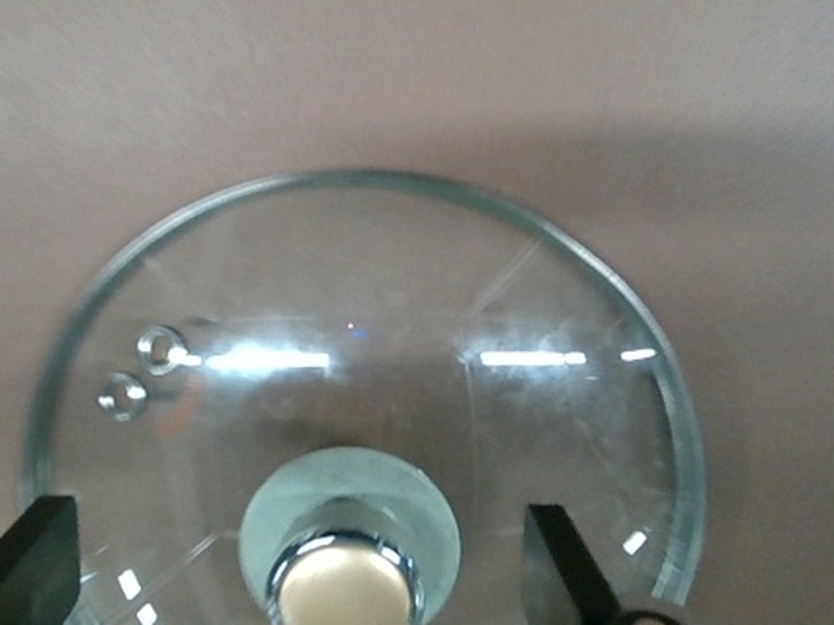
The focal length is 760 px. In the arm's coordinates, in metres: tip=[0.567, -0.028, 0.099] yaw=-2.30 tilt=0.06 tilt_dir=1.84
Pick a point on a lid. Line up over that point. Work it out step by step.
Lid: at (311, 401)
Going straight down, the gripper lands at: (330, 393)
Offset right in the picture ≈ -0.007 m
Offset up in the picture ≈ -0.002 m
Picture right, in the arm's axes = (cos(yaw), sin(yaw)) = (cos(-2.30), sin(-2.30)) = (-0.666, -0.746)
Picture up, in the arm's axes = (-sin(yaw), cos(yaw)) = (0.746, -0.666)
Move = offset right · picture right + offset up · picture up = -0.007 · (-0.666, -0.746) + (-0.002) · (0.746, -0.666) = (0.003, 0.007) m
Target = tip + move = (0.567, -0.028) + (0.003, 0.007) = (0.570, -0.021) m
Distance to move = √(0.003² + 0.007²) = 0.008 m
Lined up to begin with (within 0.02 m)? 0.008 < 0.02, so yes
